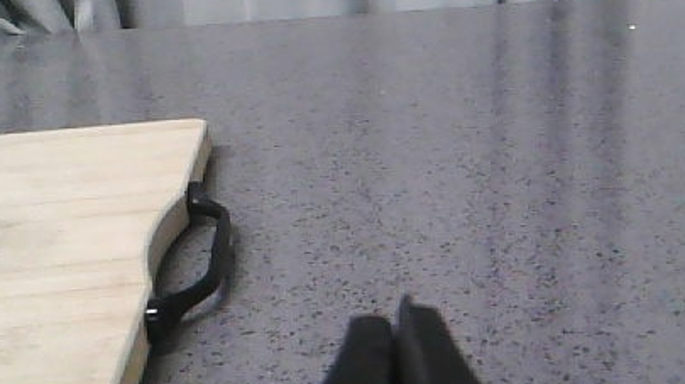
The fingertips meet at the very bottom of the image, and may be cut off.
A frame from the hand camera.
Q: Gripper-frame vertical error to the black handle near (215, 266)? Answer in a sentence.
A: In the tool frame, the vertical correction needed to align with the black handle near (215, 266) is 82 millimeters down.
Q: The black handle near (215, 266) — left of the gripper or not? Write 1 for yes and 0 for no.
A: 1
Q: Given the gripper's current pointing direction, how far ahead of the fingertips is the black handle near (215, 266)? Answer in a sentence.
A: The forward distance from the fingertips along the tool axis to the black handle near (215, 266) is 180 millimeters.
